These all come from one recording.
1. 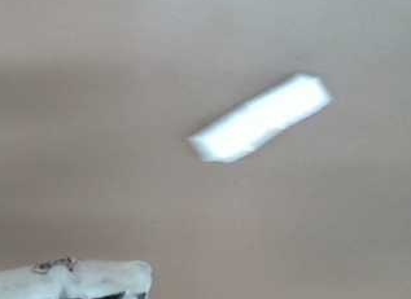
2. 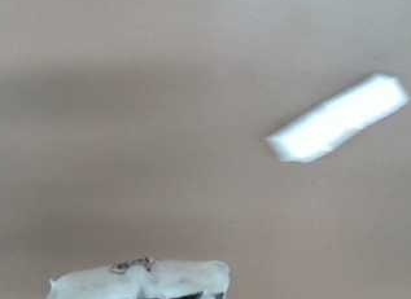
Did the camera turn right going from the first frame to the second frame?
no

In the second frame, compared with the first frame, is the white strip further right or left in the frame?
right

